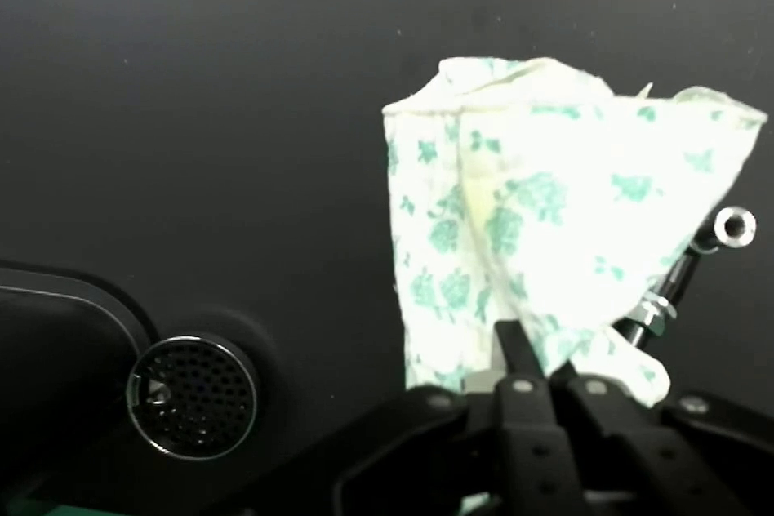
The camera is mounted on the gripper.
### will need to grip the round drip grid, how wide is it
A: 413 mm
B: 42 mm
C: 192 mm
D: 89 mm
D

### Give the depth of the round drip grid relative to the camera.
A: 189 mm
B: 406 mm
B

